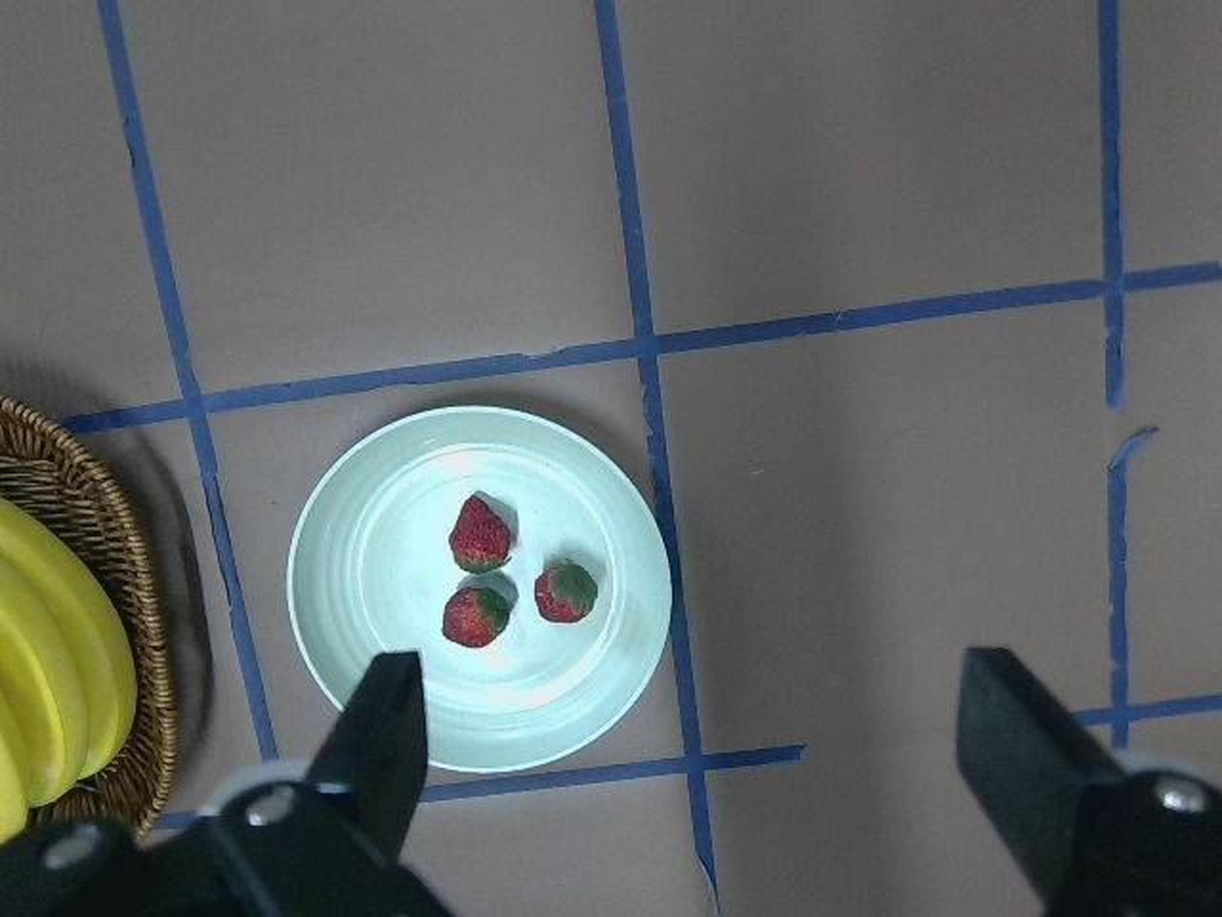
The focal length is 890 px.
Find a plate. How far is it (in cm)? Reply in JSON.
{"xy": [365, 554], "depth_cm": 47.7}
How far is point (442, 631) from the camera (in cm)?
48.6
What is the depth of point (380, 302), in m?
0.456
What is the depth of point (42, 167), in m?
0.444
